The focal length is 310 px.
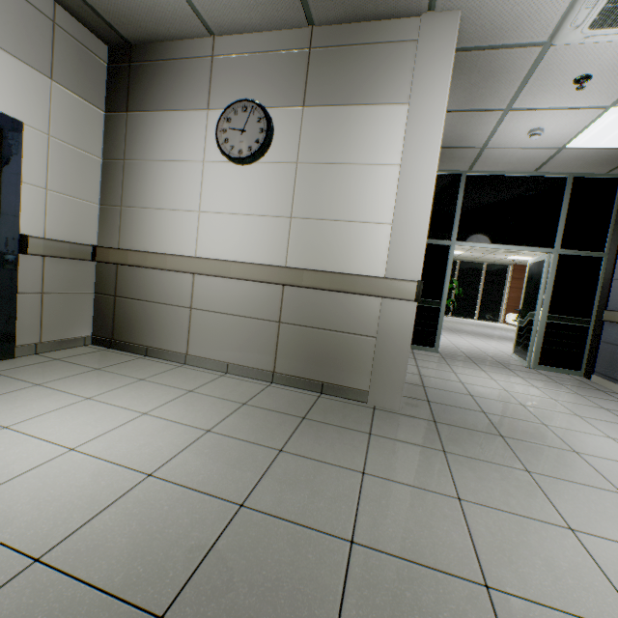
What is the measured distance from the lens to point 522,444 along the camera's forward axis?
235 centimetres

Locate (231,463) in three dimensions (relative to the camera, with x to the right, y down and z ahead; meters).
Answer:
(-0.42, 0.85, 1.69)

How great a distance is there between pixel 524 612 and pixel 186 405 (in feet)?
6.97

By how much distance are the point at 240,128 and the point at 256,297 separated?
161cm

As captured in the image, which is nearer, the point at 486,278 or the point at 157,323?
the point at 157,323

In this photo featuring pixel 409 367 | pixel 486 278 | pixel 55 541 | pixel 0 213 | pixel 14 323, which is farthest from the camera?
pixel 486 278

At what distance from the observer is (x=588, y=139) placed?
4020mm

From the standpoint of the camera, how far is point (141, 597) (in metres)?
0.96

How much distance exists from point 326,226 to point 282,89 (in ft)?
4.43

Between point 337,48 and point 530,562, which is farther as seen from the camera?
point 337,48

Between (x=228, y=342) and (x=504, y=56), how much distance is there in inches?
148

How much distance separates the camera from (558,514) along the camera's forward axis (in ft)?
5.23

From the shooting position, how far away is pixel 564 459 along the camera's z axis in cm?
220

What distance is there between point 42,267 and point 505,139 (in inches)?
228

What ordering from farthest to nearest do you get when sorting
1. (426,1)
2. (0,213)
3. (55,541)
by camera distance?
(0,213) > (426,1) > (55,541)

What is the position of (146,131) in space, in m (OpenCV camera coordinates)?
(-1.73, -1.88, 3.29)

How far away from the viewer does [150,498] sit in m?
1.37

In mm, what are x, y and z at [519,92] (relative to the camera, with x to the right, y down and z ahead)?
(2249, -2321, 3309)

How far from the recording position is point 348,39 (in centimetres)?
270

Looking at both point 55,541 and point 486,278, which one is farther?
point 486,278

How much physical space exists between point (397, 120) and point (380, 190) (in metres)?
0.59

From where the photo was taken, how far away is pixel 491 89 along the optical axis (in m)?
3.29

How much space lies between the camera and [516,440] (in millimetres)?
2402
